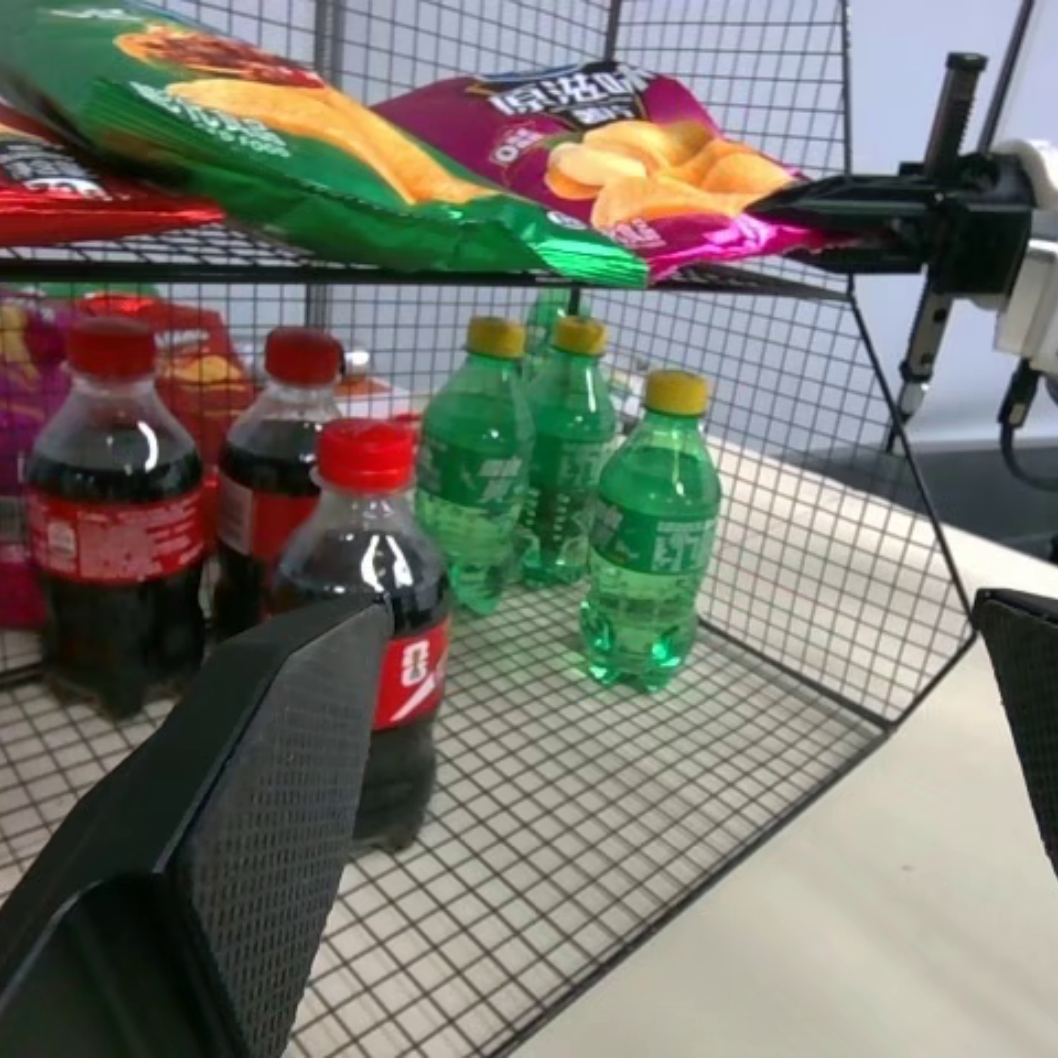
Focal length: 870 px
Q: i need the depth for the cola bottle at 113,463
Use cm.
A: approx. 30.7 cm
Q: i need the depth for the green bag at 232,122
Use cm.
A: approx. 17.4 cm
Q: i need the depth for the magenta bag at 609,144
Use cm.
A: approx. 34.0 cm
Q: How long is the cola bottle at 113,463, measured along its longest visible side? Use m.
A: approx. 0.157 m
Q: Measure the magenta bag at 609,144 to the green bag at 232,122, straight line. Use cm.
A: approx. 19.7 cm
